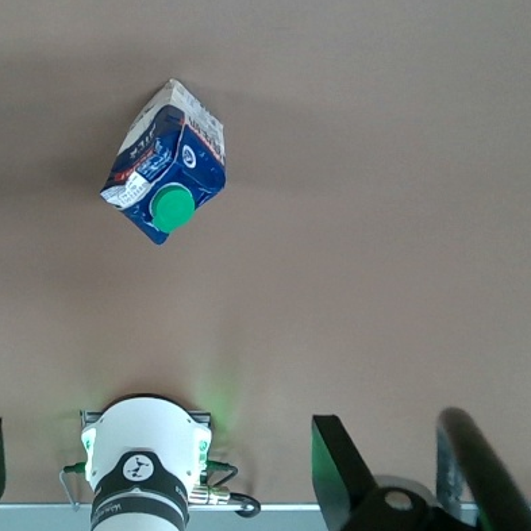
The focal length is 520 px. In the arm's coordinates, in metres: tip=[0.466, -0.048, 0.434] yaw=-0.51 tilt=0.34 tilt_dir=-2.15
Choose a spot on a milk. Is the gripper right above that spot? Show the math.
Milk: at (169, 165)
Spot straight below the gripper: (180, 170)
Offset right in the image ≈ -0.007 m
Offset up in the image ≈ 0.005 m
Image right, in the arm's axes = (cos(yaw), sin(yaw)) = (cos(-0.51), sin(-0.51)) = (0.873, -0.488)
Image up, in the arm's axes = (-sin(yaw), cos(yaw)) = (0.488, 0.873)
Move = offset right × image right + offset up × image up = -0.007 × (0.873, -0.488) + 0.005 × (0.488, 0.873) = (-0.004, 0.008) m
Goal = tip + move = (0.466, -0.048) + (-0.004, 0.008) = (0.462, -0.040) m
Distance to move = √((-0.004)² + 0.008²) = 0.009 m
Lined up (within 0.02 m)? 0.009 < 0.02, so yes
